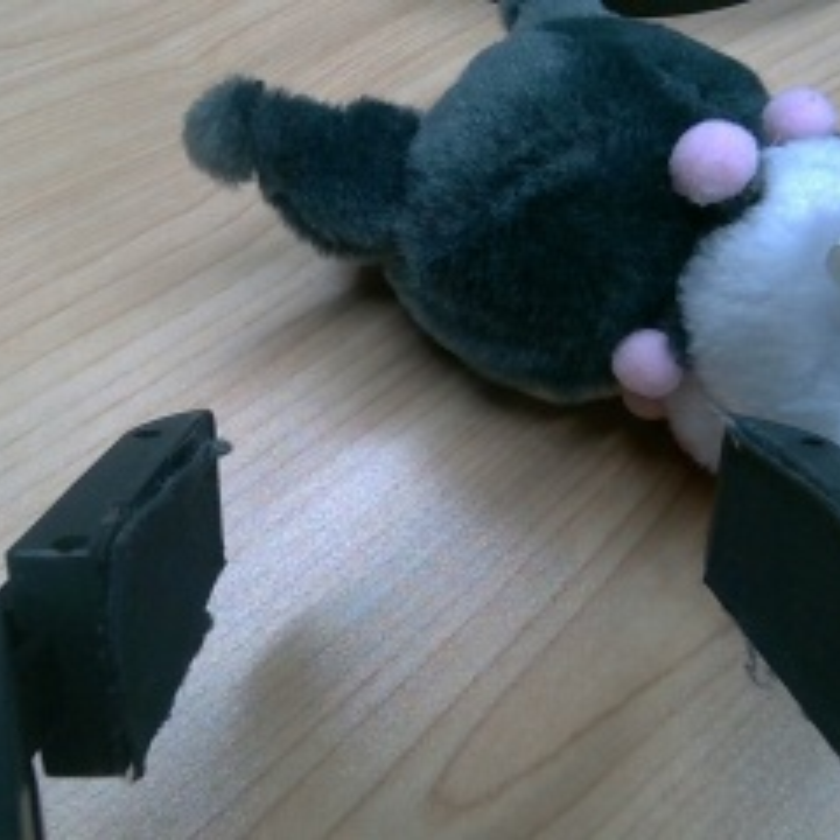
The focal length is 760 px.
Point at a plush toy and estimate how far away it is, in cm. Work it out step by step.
Location: (600, 215)
Endpoints: (572, 399), (719, 58)
Apparent size = sqrt((719 - 572)^2 + (399 - 58)^2) = 371 px
True size ≈ 5.7 cm
Depth = focal length * true size / apparent size = 760 * 5.7 / 371 = 11.7 cm
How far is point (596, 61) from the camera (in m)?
0.112
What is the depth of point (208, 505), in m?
0.090
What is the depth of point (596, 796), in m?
0.107
